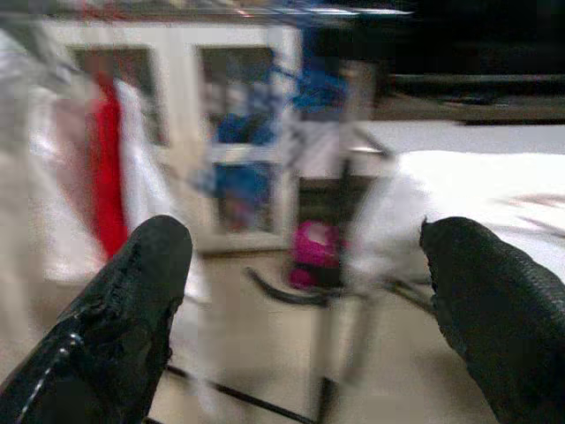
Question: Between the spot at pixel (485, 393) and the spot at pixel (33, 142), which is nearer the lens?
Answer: spot at pixel (485, 393)

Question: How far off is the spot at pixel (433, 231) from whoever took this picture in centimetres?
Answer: 9.8

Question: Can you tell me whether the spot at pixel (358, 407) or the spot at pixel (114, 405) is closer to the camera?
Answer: spot at pixel (114, 405)

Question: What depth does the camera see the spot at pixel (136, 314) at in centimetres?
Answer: 6.7

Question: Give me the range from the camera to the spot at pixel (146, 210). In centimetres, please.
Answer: 42.1

